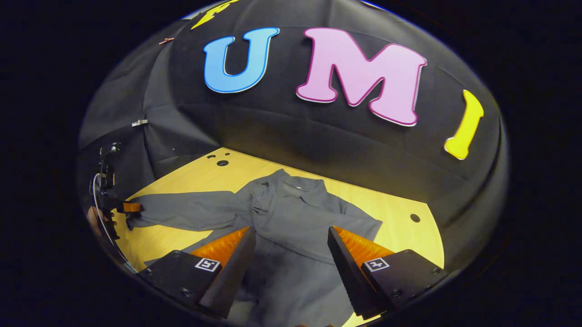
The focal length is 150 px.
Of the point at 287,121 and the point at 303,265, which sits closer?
the point at 303,265

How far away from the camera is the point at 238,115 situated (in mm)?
504

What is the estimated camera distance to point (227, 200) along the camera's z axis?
0.379 m

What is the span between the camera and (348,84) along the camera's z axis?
31.3 centimetres

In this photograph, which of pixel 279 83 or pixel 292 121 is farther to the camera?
pixel 292 121

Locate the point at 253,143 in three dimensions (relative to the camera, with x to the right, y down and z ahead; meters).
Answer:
(-0.161, -0.113, 0.594)

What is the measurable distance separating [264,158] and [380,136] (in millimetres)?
480

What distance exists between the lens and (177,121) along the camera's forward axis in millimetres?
541

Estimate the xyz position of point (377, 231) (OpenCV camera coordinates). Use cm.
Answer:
(24.3, 20.7, 32.4)

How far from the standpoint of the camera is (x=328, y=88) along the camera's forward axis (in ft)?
1.120

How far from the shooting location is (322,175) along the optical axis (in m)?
0.586

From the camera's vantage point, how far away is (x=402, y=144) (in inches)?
14.12

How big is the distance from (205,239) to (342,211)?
384mm

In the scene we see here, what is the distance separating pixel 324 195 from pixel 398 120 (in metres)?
0.367

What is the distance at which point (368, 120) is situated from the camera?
0.362 meters

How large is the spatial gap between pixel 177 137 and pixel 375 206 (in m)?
1.001

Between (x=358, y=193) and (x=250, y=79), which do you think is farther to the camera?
(x=358, y=193)

